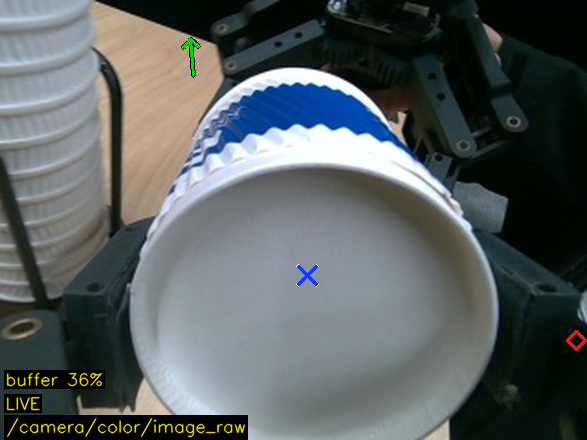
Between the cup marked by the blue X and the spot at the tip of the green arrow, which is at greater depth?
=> spot at the tip of the green arrow
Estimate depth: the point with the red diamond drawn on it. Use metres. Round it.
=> 0.07
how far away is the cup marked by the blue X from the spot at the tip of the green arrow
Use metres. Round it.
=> 0.54
